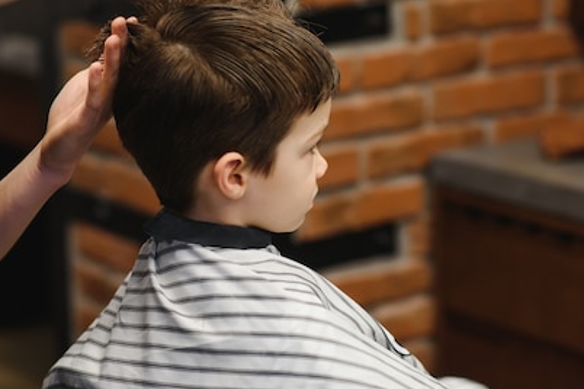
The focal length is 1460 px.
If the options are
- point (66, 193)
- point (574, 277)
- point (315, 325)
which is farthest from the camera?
point (66, 193)

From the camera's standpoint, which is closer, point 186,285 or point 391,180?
point 186,285

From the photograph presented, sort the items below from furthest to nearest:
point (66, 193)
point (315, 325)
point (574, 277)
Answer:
point (66, 193)
point (574, 277)
point (315, 325)

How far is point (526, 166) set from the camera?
3022 mm

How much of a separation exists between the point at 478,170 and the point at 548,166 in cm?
14

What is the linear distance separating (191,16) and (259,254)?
0.27 metres

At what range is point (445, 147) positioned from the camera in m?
3.16

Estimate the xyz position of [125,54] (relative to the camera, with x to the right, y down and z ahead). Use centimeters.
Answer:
(-18, -15, 158)

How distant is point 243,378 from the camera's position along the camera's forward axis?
156cm

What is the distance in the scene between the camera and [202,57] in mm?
1548

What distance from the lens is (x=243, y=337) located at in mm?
1564

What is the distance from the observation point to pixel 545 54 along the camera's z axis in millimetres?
3264

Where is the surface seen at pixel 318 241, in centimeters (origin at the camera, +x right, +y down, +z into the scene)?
(6, 10, 299)

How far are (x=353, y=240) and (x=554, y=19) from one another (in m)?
0.70

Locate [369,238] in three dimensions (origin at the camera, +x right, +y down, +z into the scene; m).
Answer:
(0.16, 0.09, 3.08)

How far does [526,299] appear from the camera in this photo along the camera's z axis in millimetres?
3020

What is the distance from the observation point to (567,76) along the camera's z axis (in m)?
3.30

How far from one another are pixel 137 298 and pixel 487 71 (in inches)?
66.6

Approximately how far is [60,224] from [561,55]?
1249mm

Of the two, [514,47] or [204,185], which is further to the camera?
[514,47]

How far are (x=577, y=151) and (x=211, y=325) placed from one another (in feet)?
5.33

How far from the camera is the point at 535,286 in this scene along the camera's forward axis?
2992mm

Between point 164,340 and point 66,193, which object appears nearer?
point 164,340
